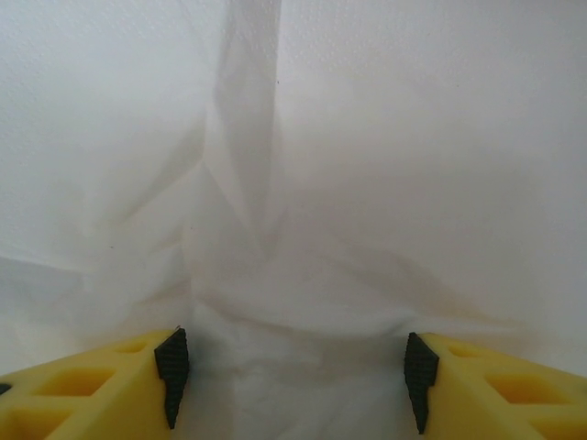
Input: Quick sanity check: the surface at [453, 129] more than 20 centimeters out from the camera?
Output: No.
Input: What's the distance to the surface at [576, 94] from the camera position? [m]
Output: Around 0.088 meters.
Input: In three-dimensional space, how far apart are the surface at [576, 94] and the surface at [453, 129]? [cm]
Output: roughly 3.0 centimeters
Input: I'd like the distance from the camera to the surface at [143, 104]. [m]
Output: Its depth is about 0.094 meters.
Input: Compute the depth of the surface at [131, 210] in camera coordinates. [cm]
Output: Around 9.0 centimeters.
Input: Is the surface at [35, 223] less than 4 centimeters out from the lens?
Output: No.
